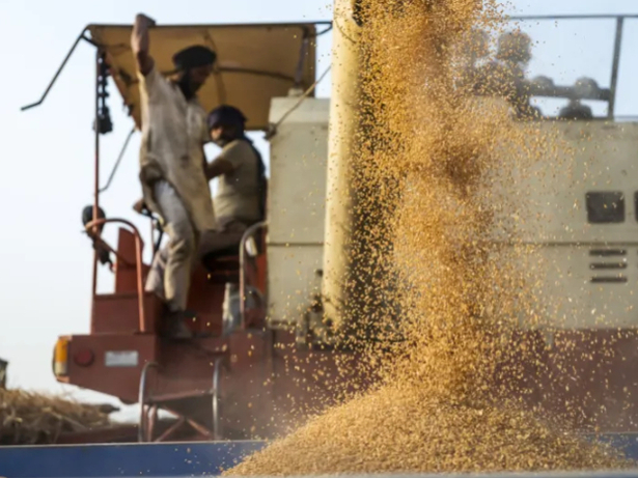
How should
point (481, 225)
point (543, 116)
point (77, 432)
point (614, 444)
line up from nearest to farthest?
point (614, 444) → point (481, 225) → point (543, 116) → point (77, 432)

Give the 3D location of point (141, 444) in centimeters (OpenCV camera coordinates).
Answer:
(-53, 62, 297)

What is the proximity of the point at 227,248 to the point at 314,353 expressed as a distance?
1.20 meters

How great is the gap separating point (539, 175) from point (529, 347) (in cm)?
74

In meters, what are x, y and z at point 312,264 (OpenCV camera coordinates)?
(-0.03, 0.12, 4.63)

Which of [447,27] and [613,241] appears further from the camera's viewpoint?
[613,241]

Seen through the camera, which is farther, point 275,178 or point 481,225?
point 275,178

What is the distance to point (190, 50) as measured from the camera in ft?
17.4

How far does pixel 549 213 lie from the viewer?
4.44m

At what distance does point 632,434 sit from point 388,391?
31.8 inches

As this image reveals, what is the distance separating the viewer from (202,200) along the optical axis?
16.7 feet

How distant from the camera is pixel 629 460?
9.55 ft

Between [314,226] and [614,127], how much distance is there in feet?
4.86

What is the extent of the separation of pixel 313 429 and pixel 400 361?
66cm

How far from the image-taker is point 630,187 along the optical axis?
4602mm

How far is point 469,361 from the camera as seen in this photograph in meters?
3.43

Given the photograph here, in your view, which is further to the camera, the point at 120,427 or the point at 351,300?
the point at 120,427

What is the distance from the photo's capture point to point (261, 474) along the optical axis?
106 inches

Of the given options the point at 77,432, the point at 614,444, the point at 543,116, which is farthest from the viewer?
the point at 77,432

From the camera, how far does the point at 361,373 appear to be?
13.6ft

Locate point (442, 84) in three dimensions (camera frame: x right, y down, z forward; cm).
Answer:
(47, -58, 374)

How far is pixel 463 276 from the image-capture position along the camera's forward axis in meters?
3.56

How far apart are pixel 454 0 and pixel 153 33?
2.10 meters
